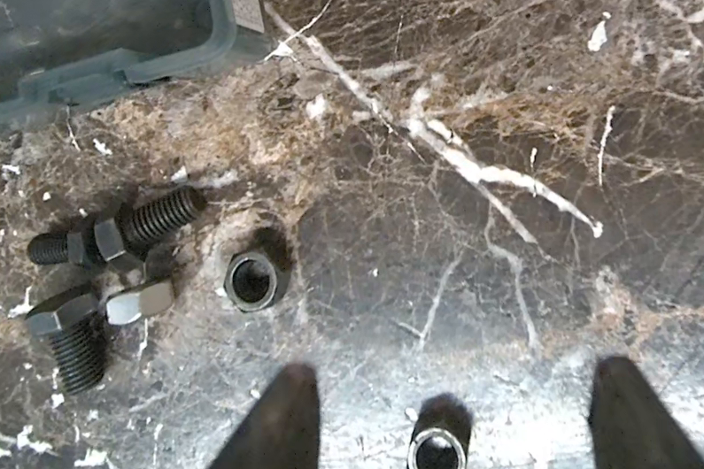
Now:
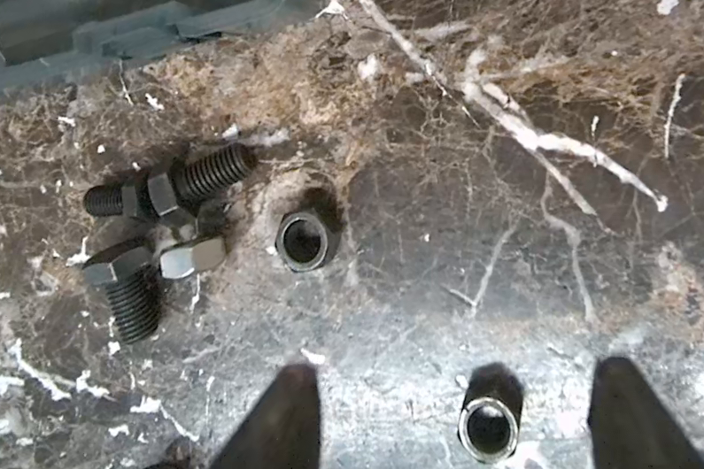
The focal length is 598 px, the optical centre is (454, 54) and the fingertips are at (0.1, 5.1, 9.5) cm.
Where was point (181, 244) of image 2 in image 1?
[128, 290]
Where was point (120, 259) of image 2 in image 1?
[65, 308]
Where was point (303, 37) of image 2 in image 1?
[252, 79]
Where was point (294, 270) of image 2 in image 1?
[243, 310]
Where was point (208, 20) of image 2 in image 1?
[157, 66]
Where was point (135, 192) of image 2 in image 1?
[81, 238]
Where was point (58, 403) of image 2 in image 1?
out of view
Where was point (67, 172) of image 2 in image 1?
[11, 220]
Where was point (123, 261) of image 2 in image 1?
[68, 309]
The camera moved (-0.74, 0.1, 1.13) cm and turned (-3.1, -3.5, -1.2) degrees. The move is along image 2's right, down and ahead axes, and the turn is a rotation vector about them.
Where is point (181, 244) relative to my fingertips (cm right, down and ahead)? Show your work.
Match in image 1: (128, 290)
Lens distortion: small
Without the rotation = (128, 290) rotated by (3.1, 3.5, 1.2) degrees = (175, 241)
Disparity in x = 175 - 181 = -6 px, too small to triangulate
Estimated depth ≈ 22.7 cm
Right of the camera ≈ -10.4 cm
Down from the camera ≈ 6.8 cm
Offset = (right, down, depth) - fingertips = (-10.4, 6.8, 22.7) - (0.1, 5.1, 9.5) = (-10.5, 1.7, 13.2) cm
Between the fingers? no
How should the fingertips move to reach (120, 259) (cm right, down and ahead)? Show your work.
Match in image 1: (65, 308)
Lens distortion: small
Without the rotation = (65, 308) rotated by (3.1, 3.5, 1.2) degrees = (118, 255)
Disparity in y = 255 - 259 = -4 px, too small to triangulate
Estimated depth ≈ 22.3 cm
Right of the camera ≈ -12.5 cm
Down from the camera ≈ 7.2 cm
Offset = (right, down, depth) - fingertips = (-12.5, 7.2, 22.3) - (0.1, 5.1, 9.5) = (-12.6, 2.1, 12.8) cm
Between the fingers? no
